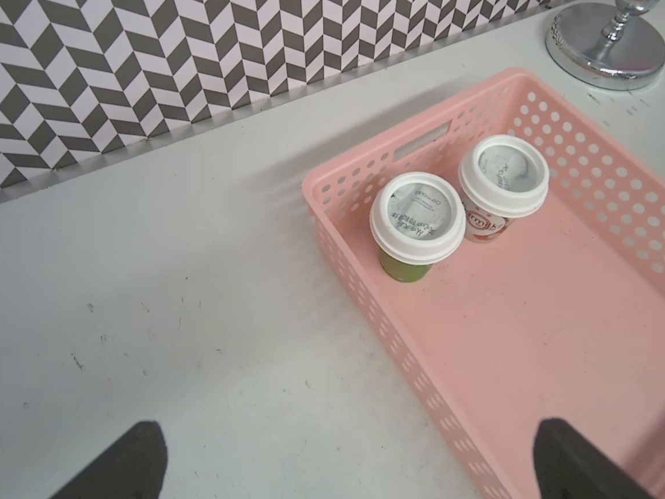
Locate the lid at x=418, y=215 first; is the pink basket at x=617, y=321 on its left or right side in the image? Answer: right
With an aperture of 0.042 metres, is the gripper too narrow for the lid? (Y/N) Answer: Y
